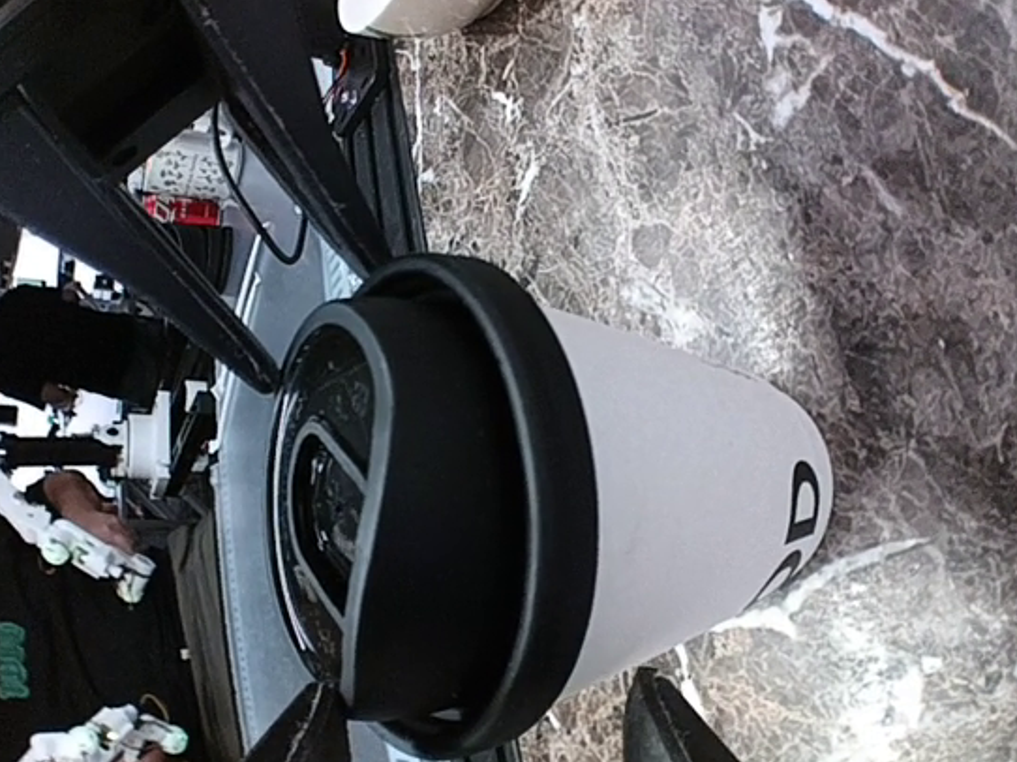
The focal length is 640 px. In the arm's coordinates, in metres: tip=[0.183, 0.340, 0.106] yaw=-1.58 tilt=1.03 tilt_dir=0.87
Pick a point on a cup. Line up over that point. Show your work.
Cup: pixel (655, 496)
Spot straight below the gripper: (489, 710)
Offset right in the picture ≈ 0.020 m
Offset up in the picture ≈ 0.035 m
Picture right, in the arm's axes = (cos(yaw), sin(yaw)) = (cos(-1.58), sin(-1.58)) = (-0.009, -1.000)
Picture up, in the arm's axes = (-sin(yaw), cos(yaw)) = (1.000, -0.009)
Move = offset right × picture right + offset up × picture up = 0.020 × (-0.009, -1.000) + 0.035 × (1.000, -0.009) = (0.035, -0.020) m
Goal = tip + move = (0.183, 0.340) + (0.035, -0.020) = (0.218, 0.320) m
Distance to move = √(0.035² + (-0.020)²) = 0.040 m
Lined up already (within 0.02 m)? 0.040 ≥ 0.02, so no
